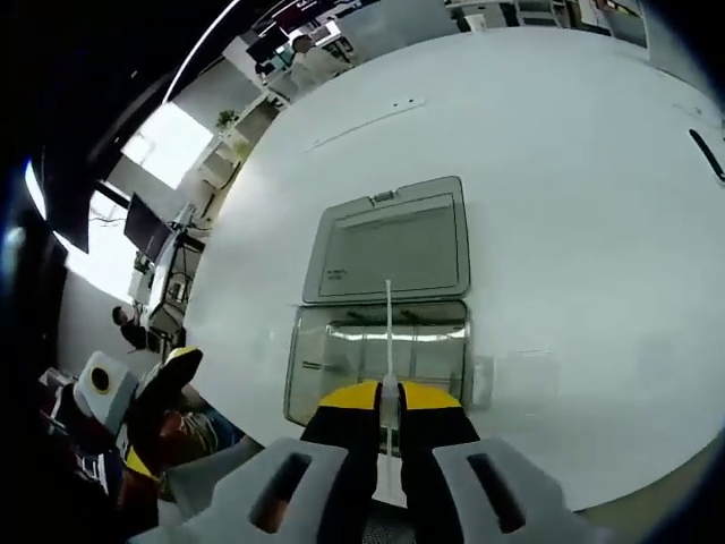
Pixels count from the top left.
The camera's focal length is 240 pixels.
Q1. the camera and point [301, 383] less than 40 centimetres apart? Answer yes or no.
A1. Yes.

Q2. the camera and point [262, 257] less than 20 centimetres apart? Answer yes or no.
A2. No.

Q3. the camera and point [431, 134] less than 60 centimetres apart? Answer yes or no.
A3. Yes.

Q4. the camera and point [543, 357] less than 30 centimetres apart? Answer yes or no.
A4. Yes.

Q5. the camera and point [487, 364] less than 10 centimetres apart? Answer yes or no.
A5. No.

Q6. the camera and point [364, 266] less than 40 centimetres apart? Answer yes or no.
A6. Yes.

